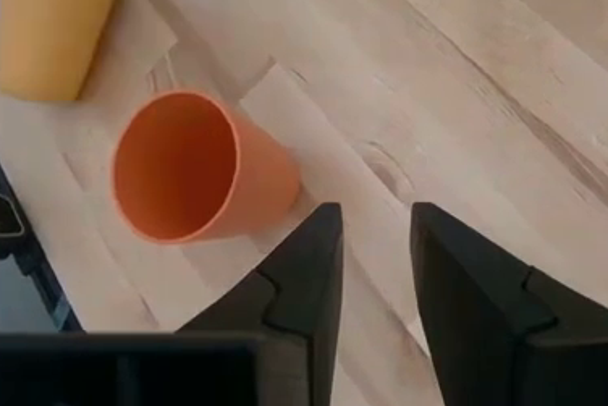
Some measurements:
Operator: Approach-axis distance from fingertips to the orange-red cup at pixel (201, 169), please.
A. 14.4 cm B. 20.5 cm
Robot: B
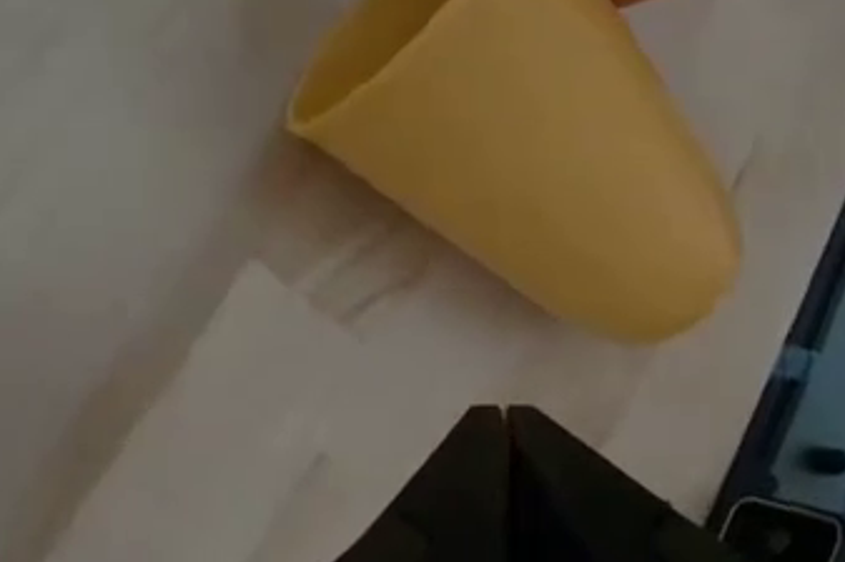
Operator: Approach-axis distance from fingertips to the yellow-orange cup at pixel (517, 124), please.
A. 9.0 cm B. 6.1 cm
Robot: A
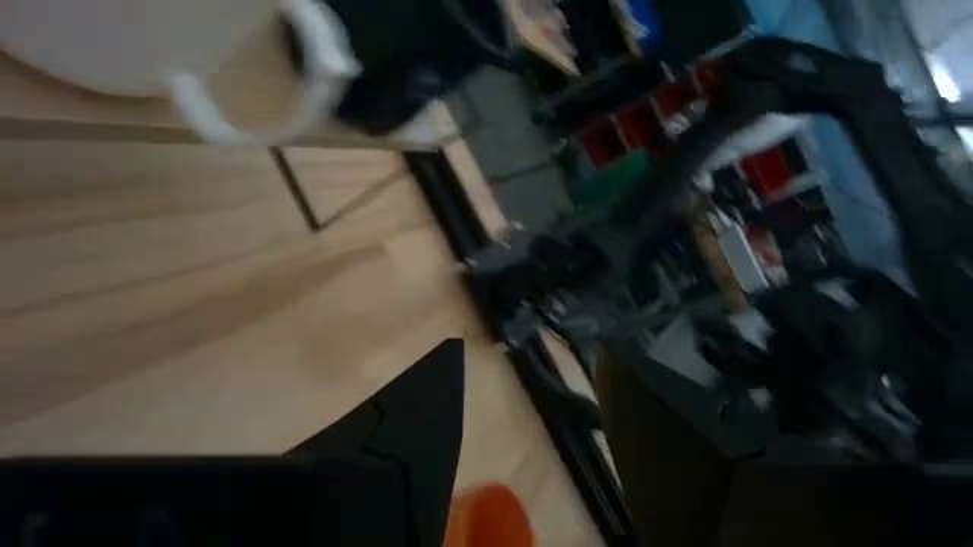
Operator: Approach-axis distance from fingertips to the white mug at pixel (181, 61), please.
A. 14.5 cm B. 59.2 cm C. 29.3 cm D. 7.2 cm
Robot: D
